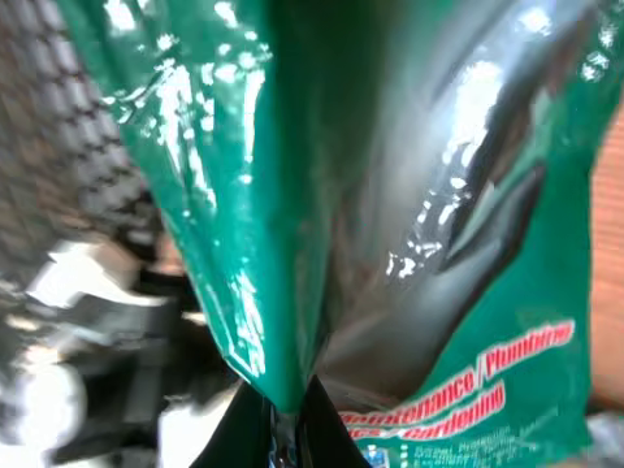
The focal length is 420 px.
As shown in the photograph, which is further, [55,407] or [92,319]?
[92,319]

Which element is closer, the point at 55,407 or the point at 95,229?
the point at 55,407

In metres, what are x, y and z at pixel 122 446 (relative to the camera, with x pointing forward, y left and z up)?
(0.319, 0.148, -0.167)

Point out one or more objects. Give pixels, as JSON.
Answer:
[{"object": "packet", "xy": [391, 195]}]

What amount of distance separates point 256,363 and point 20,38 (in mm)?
388

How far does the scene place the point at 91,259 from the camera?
0.293 meters

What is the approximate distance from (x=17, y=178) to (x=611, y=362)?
0.501 meters

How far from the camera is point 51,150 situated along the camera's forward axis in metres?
0.367

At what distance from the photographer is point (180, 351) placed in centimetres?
34.3

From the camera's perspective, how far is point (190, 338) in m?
0.352

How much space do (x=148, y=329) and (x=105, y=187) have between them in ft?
0.574

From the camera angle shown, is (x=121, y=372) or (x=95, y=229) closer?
(x=121, y=372)

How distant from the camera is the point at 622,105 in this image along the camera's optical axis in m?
0.256

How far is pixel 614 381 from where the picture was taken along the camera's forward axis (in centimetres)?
33.8

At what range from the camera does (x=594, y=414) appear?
349mm

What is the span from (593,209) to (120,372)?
35.3 centimetres

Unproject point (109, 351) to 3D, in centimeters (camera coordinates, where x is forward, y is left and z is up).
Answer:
(31.3, 15.6, -9.1)

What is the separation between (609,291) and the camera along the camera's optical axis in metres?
0.310
